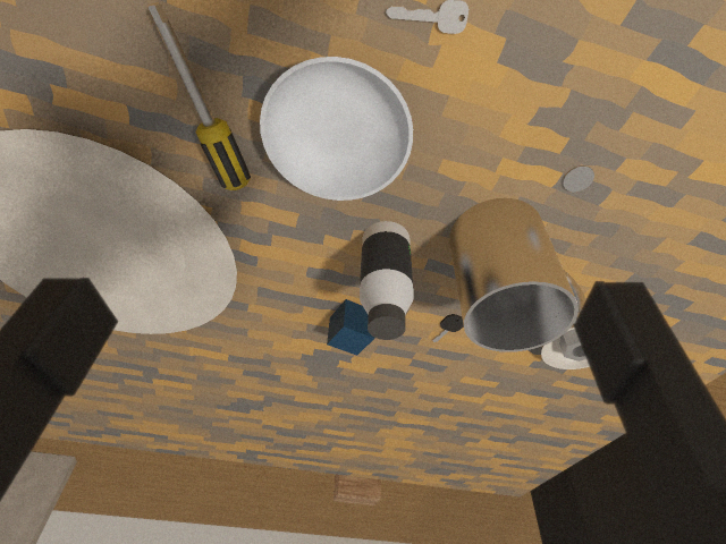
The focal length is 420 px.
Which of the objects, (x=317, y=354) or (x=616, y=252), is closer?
(x=616, y=252)

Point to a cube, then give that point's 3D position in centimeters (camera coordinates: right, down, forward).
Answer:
(349,328), at (-1.4, 5.9, 44.8)

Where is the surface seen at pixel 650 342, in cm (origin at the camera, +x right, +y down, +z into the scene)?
(4.9, 1.2, 7.1)

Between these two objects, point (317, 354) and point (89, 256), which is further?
point (317, 354)

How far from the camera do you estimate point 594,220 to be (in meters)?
0.384

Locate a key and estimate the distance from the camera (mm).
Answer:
(440, 16), 271 mm

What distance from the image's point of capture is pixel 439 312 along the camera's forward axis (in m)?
0.483

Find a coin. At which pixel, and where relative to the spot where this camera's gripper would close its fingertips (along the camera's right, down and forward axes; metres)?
(579, 178), offset (0.187, -0.085, 0.262)

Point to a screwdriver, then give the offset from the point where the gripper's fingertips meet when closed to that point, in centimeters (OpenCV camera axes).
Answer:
(211, 127), offset (-10.6, -11.2, 22.4)

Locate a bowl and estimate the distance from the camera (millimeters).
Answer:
(336, 128), 327 millimeters

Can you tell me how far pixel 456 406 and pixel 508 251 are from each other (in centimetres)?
38.3

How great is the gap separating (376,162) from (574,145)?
0.522 ft

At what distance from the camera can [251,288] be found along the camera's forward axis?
465 millimetres

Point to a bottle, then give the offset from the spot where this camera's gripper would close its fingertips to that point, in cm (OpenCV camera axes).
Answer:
[386, 279], offset (2.3, 0.0, 25.1)

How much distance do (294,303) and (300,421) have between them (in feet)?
0.949

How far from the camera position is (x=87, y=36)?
0.293 m

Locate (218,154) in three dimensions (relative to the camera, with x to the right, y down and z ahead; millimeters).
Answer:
(-109, -88, 324)

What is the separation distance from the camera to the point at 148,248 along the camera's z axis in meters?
0.423

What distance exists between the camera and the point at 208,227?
0.389 metres

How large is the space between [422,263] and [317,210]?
12.0 centimetres

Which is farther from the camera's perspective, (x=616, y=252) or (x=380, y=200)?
(x=616, y=252)

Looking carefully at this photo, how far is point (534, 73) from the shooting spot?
0.971ft

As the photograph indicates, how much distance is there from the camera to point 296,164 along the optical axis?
1.109 ft
